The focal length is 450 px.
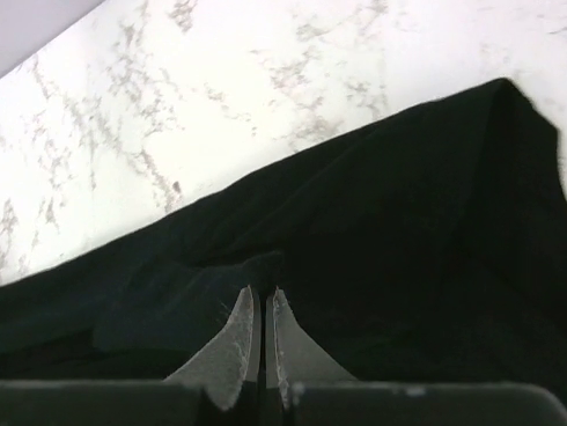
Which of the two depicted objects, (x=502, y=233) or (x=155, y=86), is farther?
(x=155, y=86)

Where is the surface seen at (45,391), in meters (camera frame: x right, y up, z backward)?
(-0.018, -0.014, -0.033)

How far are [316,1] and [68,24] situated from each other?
38.4cm

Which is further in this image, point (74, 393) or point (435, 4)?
point (435, 4)

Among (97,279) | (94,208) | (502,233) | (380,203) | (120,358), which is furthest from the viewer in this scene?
(94,208)

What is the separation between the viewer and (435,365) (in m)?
0.276

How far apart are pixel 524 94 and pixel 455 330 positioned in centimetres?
16.7

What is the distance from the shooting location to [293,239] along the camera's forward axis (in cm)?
34.5

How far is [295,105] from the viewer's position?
1.314ft

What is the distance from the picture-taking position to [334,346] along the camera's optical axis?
30.5cm

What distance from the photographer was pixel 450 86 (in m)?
0.340

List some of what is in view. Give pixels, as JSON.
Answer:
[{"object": "black cloth", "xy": [259, 294]}]

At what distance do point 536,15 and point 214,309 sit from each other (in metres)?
0.321

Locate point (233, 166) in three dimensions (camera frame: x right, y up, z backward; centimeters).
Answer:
(-4.6, 4.2, -41.2)

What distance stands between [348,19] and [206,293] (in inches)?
10.47

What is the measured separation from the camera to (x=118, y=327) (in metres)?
0.405

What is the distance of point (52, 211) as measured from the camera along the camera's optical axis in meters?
0.516

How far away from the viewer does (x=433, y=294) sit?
11.37 inches
